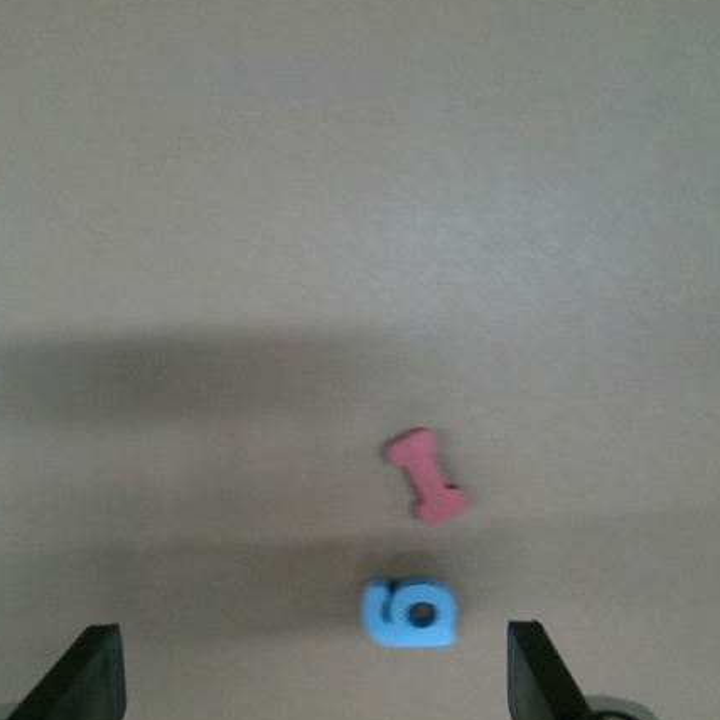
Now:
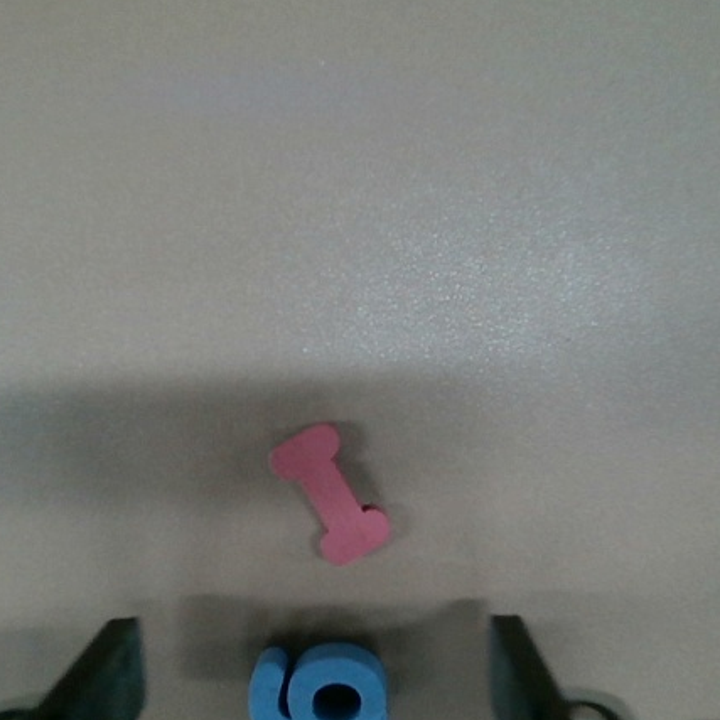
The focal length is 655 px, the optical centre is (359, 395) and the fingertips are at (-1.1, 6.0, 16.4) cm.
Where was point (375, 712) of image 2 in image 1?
[448, 621]
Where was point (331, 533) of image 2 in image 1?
[426, 503]
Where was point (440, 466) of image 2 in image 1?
[505, 449]
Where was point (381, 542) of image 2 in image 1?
[461, 508]
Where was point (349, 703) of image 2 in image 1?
[431, 615]
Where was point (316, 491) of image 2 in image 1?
[417, 475]
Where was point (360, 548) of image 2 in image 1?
[446, 513]
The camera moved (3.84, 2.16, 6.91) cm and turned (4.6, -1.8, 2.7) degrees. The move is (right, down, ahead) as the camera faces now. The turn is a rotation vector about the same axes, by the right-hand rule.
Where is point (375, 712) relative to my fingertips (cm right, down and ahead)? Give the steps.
In image 1: (448, 621)
Lens distortion: small
Without the rotation = (448, 621) rotated by (-4.6, 1.8, -2.7) degrees = (484, 678)
Disparity in x = 484 − 375 = 109 px
Pixels from centre = 484 − 359 = 125 px
Depth = (focal length × move right − pixels from centre × move ahead) / disparity = (655 × 3.84 − 125 × 6.91) / 109 = (2515.2 − 863.75) / 109 = 1651.45 / 109 = 15.2 cm
Right of the camera = (x − centre x) × depth / focal length = (375 − 359) × 15.2 / 655 = 0.4 cm
Down from the camera = (y − centre y) × depth / focal length = (712 − 395) × 15.2 / 655 = 7.4 cm
Offset = (right, down, depth) − fingertips = (0.4, 7.4, 15.2) − (-1.1, 6.0, 16.4) = (1.5, 1.4, -1.2) cm
Would the fingertips close on that exact spot? maybe
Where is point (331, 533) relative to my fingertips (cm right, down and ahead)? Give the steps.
In image 1: (426, 503)
Lens distortion: small
Without the rotation = (426, 503) rotated by (-4.6, 1.8, -2.7) degrees = (455, 555)
Disparity in x = 455 − 331 = 124 px
Pixels from centre = 455 − 359 = 96 px
Depth = (focal length × move right − pixels from centre × move ahead) / disparity = (655 × 3.84 − 96 × 6.91) / 124 = (2515.2 − 663.36) / 124 = 1851.84 / 124 = 14.9 cm
Right of the camera = (x − centre x) × depth / focal length = (331 − 359) × 14.9 / 655 = -0.6 cm
Down from the camera = (y − centre y) × depth / focal length = (533 − 395) × 14.9 / 655 = 3.1 cm
Offset = (right, down, depth) − fingertips = (-0.6, 3.1, 14.9) − (-1.1, 6.0, 16.4) = (0.5, -2.9, -1.5) cm
Would the fingertips close on that exact spot? no
